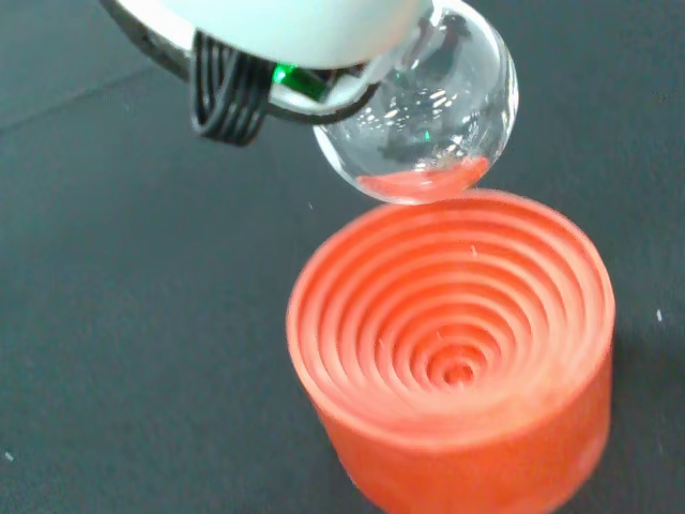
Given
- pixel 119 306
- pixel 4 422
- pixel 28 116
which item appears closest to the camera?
pixel 4 422

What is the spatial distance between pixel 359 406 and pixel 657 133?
20.6 centimetres

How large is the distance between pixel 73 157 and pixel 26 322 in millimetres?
142

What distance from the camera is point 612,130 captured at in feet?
1.02

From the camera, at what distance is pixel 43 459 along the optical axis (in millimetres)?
256

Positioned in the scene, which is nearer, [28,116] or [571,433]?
[571,433]

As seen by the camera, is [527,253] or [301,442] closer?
[527,253]

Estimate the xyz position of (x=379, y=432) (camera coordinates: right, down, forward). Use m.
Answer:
(0.009, 0.046, 0.171)

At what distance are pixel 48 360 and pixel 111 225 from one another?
0.09m

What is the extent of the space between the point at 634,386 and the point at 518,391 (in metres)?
0.06

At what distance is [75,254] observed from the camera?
0.35 m

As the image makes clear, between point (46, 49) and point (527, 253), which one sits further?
point (46, 49)

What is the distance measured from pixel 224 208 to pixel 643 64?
230 mm

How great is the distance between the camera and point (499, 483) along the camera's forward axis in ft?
0.58

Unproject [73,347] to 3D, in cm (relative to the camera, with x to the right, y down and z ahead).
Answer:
(-12.2, 4.0, 29.6)

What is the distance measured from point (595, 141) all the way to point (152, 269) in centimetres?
22.0

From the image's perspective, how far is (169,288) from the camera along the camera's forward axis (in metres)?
0.31

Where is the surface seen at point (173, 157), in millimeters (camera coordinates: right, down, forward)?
(-102, -60, 390)

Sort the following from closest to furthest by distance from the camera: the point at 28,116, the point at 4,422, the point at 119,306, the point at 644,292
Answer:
the point at 644,292
the point at 4,422
the point at 119,306
the point at 28,116

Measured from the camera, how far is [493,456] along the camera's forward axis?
0.17 meters

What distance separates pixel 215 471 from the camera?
0.23 metres

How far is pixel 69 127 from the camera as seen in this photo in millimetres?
451

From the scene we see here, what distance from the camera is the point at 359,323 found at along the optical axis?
0.692 ft
